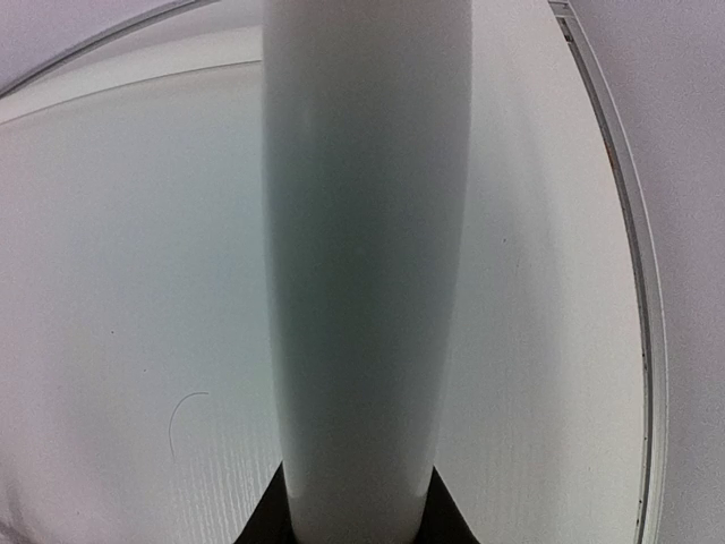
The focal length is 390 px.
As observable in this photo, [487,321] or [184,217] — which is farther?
[184,217]

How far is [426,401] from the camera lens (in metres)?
0.180

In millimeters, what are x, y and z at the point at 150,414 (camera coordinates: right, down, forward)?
(-121, 84, 200)

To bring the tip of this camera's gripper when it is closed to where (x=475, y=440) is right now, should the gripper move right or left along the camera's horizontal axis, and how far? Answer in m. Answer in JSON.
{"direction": "right", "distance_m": 0.057}

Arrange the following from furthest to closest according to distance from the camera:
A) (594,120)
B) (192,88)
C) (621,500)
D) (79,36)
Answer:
(79,36) > (192,88) > (594,120) > (621,500)

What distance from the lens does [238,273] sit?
0.677 ft

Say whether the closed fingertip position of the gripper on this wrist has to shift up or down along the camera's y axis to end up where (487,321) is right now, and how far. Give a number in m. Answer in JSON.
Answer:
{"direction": "up", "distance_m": 0.027}

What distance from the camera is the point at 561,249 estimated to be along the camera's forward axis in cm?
18.4

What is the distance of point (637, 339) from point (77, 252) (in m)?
0.354

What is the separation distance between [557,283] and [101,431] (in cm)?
28.6

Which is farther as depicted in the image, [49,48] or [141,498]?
[49,48]

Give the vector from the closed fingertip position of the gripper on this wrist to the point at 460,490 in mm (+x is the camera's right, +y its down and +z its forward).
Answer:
(51, 58, 77)

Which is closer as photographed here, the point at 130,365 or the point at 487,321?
the point at 487,321

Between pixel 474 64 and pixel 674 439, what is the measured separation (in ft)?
0.822

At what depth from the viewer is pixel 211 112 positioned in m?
0.229

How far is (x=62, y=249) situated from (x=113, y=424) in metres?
0.131

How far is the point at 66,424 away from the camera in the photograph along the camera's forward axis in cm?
20.7

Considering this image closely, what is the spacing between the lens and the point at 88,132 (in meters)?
0.246

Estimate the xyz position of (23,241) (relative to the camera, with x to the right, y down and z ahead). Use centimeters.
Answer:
(-27.2, -2.5, 24.0)

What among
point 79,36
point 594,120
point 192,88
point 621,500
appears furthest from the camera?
point 79,36

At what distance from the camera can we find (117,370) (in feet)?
0.682

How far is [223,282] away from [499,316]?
0.146m

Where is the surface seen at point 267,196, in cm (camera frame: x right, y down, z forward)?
(-4.8, -4.2, 21.1)

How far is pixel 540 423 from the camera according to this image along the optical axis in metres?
0.171

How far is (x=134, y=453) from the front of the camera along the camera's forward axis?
19.7 cm

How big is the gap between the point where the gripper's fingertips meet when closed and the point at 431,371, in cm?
9.5

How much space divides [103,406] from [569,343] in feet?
0.906
